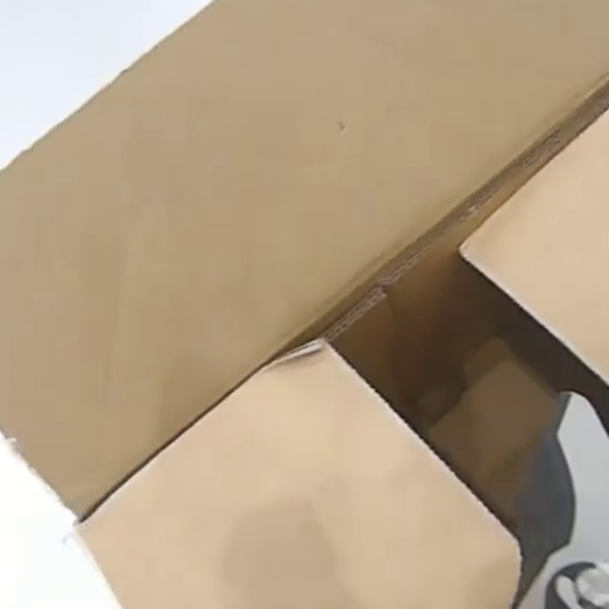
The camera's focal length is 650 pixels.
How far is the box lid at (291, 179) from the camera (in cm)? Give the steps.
True size ~ 12.0 cm
Opposite edges: (174, 34), (369, 276)
Size in the image = sqrt((369 - 174)**2 + (276 - 34)**2) = 311 px
Depth = focal length * true size / size in the image = 650 * 12.0 / 311 = 25.1 cm
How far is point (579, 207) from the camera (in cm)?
25.2
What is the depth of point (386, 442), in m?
0.22
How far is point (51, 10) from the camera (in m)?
1.69
